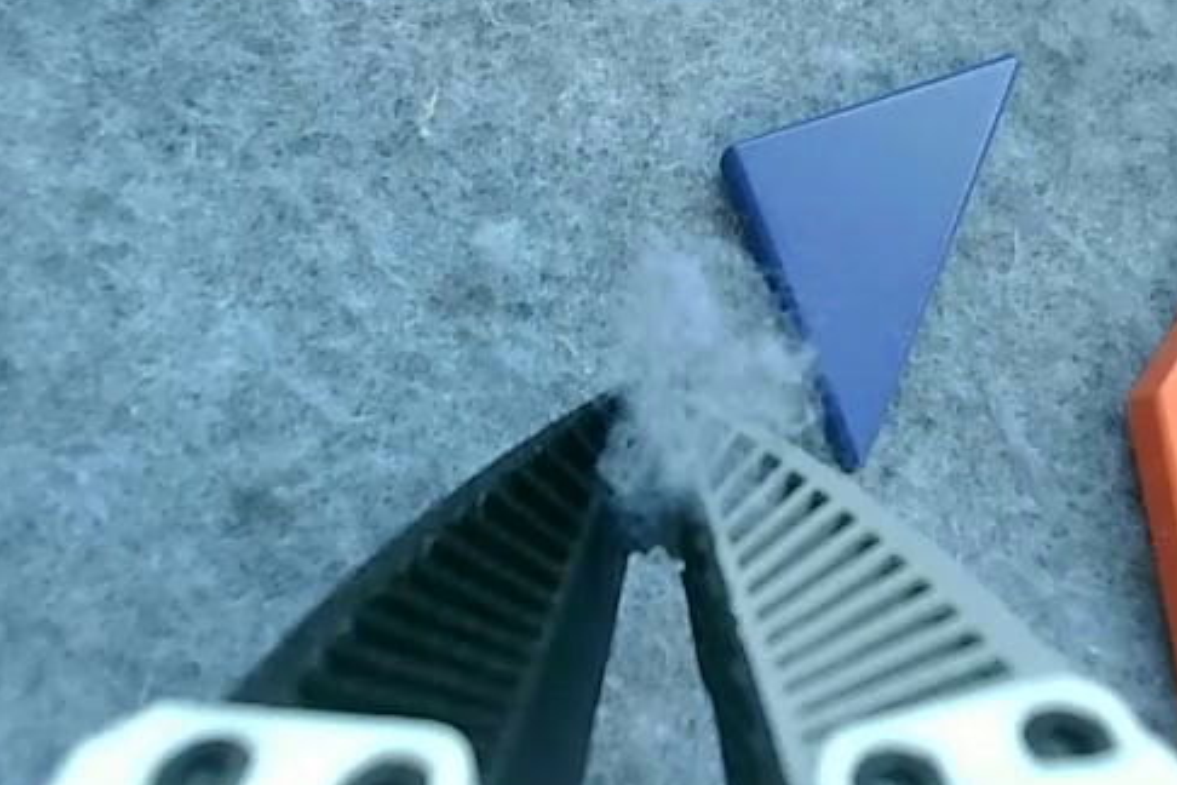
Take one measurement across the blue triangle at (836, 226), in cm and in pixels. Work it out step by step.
Actual span ~ 3.1 cm
Opposite edges: (723, 183), (942, 267)
Span in the image = sqrt((942 - 723)**2 + (267 - 183)**2) = 235 px
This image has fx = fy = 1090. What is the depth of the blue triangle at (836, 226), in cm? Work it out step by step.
Depth = focal length * actual span / span in the image = 1090 * 3.1 / 235 = 14.4 cm
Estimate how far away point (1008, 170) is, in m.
0.159
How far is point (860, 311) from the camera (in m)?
0.143
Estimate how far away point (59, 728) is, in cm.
12.7
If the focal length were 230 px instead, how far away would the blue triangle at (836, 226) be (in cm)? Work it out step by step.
Depth = focal length * actual span / span in the image = 230 * 3.1 / 235 = 3.0 cm
